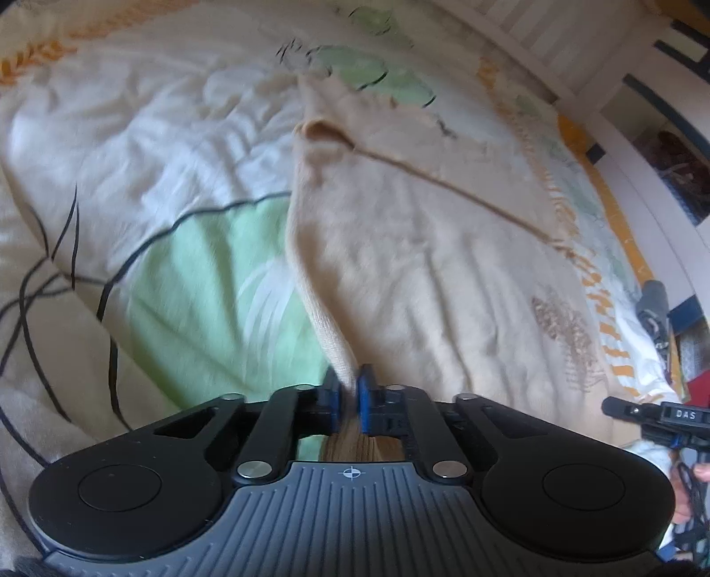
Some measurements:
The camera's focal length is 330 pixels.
How much distance separates the camera from the small cream knitted sweater at [425, 248] in centimetres?
=> 23.8 centimetres
Depth-wise, how much farther is pixel [551, 191] than pixel [445, 302] in centimetres?
=> 32.4 centimetres
is the white duvet at [132, 147] nearer to camera compared to pixel [587, 88]
=> yep
Which sits further from the lens, pixel [577, 67] or pixel [584, 208]?
=> pixel [577, 67]
Estimate the camera's range to pixel [396, 152]. Answer in centimetres.
=> 29.8 centimetres
Can you tell how far pixel [584, 460] is from the camera in centimetres?
=> 5.3 centimetres
